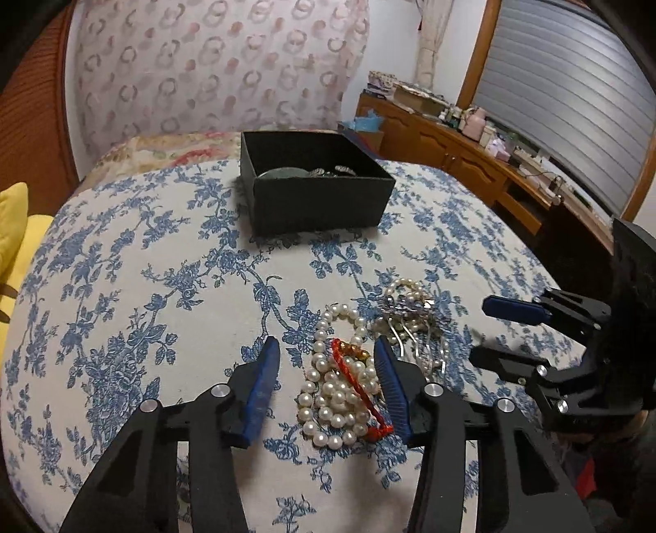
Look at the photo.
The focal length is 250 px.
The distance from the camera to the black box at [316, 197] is 199 millimetres.
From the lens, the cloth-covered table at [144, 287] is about 153 millimetres away.
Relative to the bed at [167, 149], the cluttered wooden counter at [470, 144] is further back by 263 millimetres.
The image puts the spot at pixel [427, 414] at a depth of 67 millimetres.
